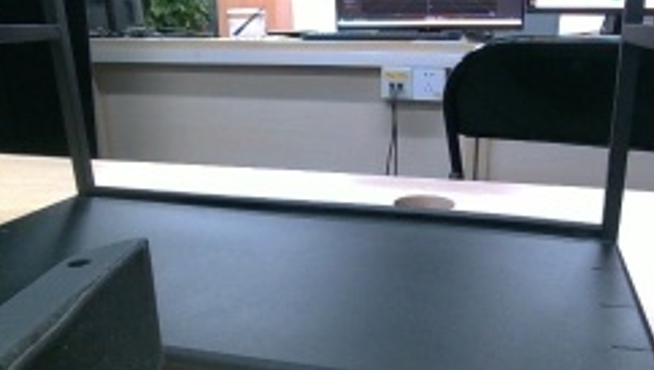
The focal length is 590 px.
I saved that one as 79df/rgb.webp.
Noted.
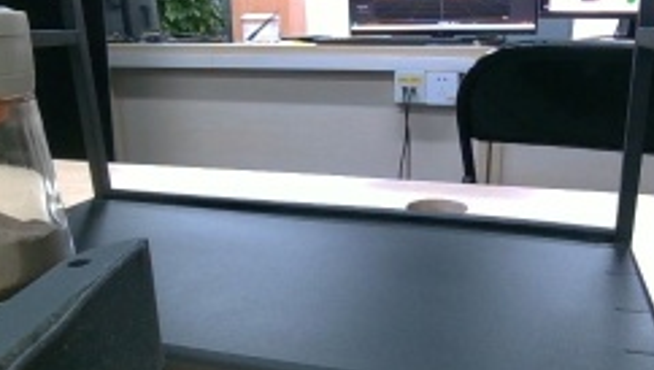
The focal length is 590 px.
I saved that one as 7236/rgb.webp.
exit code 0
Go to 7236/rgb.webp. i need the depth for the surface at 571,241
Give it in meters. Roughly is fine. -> 0.4 m
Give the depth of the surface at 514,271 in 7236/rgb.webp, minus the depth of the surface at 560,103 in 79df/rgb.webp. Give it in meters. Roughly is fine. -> -0.7 m
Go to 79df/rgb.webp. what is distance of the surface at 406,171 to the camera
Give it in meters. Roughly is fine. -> 1.8 m
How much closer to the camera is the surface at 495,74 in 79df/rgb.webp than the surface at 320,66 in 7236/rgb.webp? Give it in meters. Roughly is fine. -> 0.7 m
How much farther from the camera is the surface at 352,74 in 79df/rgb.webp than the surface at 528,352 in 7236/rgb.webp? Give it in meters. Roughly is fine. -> 1.5 m
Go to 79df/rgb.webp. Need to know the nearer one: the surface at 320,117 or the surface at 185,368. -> the surface at 185,368
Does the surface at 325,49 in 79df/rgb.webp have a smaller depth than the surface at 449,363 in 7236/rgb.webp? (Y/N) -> N
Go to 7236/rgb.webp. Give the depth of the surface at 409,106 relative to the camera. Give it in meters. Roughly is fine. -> 1.7 m
